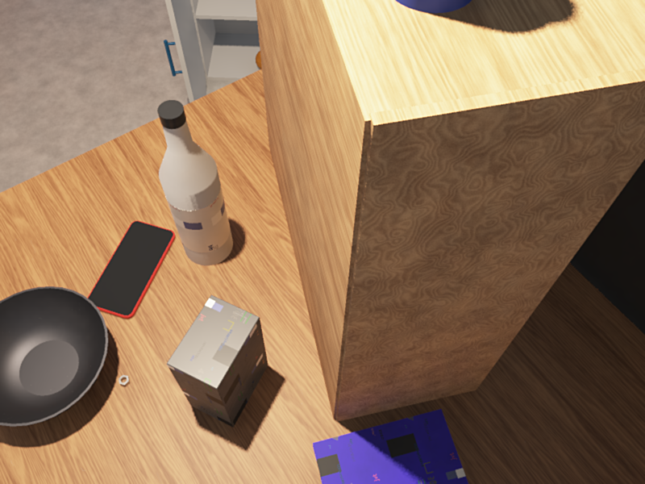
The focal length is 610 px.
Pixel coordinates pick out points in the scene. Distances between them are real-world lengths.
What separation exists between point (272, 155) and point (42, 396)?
19.92 inches

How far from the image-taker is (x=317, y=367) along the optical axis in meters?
0.86

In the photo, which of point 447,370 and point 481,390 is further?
point 481,390

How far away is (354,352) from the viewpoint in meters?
0.60

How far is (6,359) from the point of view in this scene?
0.84 m

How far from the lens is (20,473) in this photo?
0.78 m

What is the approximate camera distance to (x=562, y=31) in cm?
36.3

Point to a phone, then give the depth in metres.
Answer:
[131,269], 0.924 metres

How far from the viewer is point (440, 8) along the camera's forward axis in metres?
0.37

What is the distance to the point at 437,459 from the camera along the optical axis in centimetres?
78.0

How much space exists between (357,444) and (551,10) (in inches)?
23.10

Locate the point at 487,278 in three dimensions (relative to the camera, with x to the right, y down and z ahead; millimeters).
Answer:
(142, 32, 526)

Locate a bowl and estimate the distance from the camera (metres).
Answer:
(47, 352), 0.857 metres

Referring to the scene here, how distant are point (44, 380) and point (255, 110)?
569mm

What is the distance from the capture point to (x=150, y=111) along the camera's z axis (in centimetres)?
216.1

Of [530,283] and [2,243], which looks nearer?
[530,283]

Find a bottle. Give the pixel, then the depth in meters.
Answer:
(193, 190), 0.778 meters

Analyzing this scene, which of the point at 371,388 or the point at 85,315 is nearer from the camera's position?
the point at 371,388

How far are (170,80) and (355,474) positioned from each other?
1.82 metres

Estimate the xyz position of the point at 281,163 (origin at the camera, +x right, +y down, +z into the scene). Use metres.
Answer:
(-0.058, -0.113, 0.874)

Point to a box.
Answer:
(220,360)
